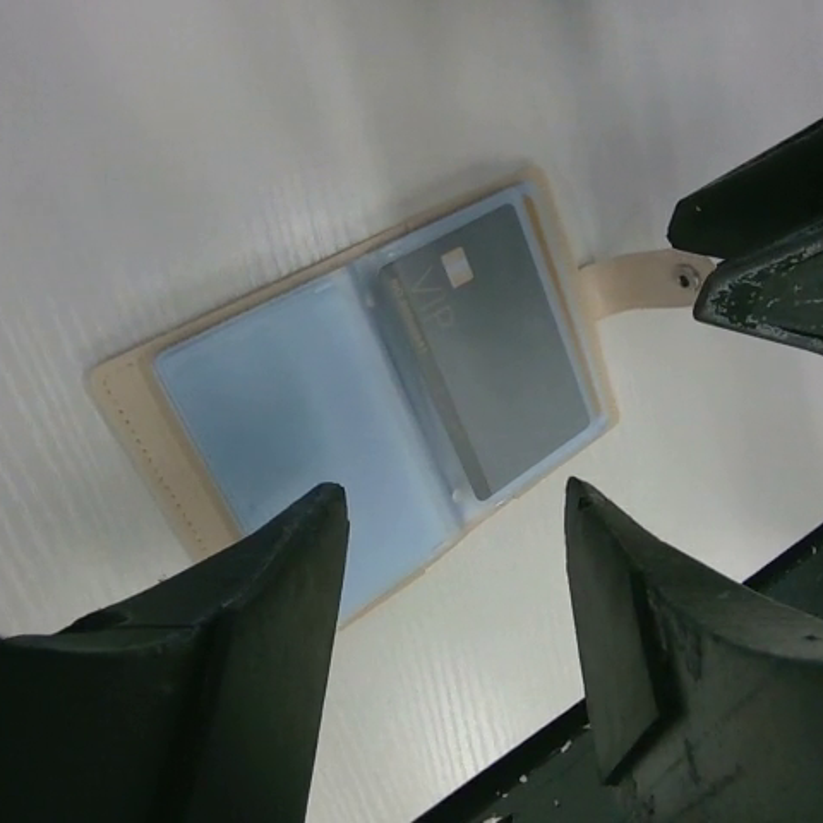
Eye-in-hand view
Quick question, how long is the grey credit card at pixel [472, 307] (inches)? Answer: about 3.4 inches
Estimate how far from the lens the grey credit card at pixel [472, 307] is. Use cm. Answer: about 22.0 centimeters
